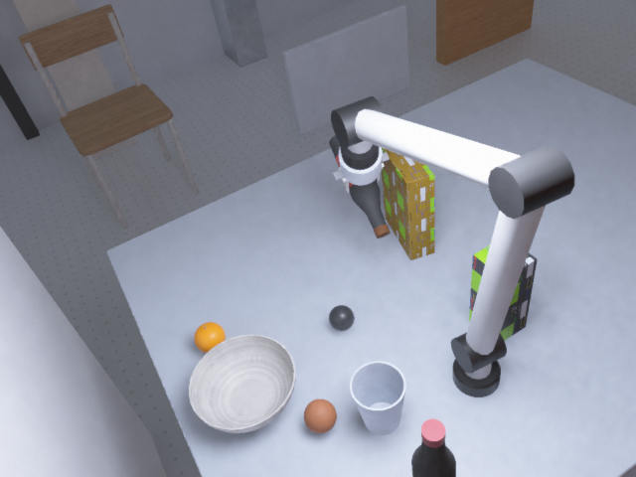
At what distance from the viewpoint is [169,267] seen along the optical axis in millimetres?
1332

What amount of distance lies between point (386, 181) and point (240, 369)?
1.644 feet

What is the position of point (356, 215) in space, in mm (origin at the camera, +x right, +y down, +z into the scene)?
(93, -57, 1369)

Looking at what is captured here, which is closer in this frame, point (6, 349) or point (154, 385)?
point (6, 349)

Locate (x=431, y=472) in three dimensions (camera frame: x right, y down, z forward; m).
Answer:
(0.149, 0.307, 0.742)

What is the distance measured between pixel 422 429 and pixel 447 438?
0.843 ft

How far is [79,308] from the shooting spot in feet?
7.822

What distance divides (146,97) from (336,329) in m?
1.977

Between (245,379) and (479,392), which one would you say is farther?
(245,379)

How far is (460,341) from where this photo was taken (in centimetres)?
92.3

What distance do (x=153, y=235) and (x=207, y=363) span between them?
1.610 ft

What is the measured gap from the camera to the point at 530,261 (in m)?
0.939

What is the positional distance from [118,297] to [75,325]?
0.659 ft

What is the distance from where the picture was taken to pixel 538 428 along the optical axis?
36.44 inches

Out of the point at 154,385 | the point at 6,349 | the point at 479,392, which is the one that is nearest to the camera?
the point at 6,349

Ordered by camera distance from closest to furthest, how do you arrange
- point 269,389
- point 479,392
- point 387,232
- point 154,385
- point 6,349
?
1. point 6,349
2. point 479,392
3. point 269,389
4. point 387,232
5. point 154,385

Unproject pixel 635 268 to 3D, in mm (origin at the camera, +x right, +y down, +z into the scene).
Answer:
(635, 61, 1131)

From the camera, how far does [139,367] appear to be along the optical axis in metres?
2.117

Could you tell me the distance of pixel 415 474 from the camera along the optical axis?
76.3 cm

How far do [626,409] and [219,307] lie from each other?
0.787m

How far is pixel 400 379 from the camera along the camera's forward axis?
36.18 inches

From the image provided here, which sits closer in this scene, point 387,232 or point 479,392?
point 479,392

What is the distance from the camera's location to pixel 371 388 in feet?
3.185
